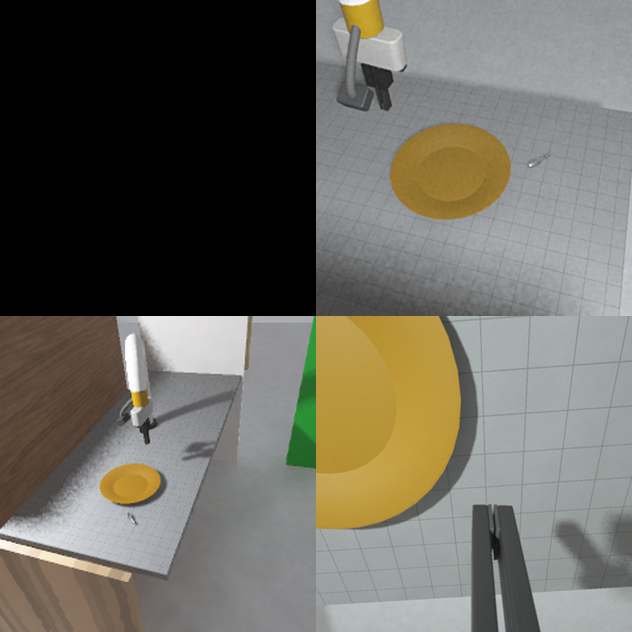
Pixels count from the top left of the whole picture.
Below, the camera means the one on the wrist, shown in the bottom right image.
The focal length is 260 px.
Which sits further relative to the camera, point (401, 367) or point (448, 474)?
point (448, 474)

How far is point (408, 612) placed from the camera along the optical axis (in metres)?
1.360

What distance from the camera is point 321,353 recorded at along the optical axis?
175 millimetres

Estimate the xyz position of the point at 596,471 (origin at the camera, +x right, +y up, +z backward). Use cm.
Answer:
(10.9, 0.2, -23.8)

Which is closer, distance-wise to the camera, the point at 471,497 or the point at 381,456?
the point at 381,456

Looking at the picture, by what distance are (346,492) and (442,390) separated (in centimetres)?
12.4

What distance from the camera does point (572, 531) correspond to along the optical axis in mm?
273

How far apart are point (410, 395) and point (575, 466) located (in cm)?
15.3

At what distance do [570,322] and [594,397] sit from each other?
0.191 feet

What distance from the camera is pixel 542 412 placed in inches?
8.20

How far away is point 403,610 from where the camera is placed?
4.424 ft

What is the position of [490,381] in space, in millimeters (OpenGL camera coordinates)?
(12, 69, -194)

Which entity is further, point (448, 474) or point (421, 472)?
point (448, 474)

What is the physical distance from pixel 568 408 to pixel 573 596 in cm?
139.0

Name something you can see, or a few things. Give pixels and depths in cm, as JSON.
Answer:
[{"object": "plate", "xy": [346, 412], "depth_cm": 19.6}]

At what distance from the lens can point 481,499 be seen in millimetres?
247

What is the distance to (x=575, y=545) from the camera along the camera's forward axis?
283 millimetres

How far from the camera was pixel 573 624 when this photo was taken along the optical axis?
1468mm
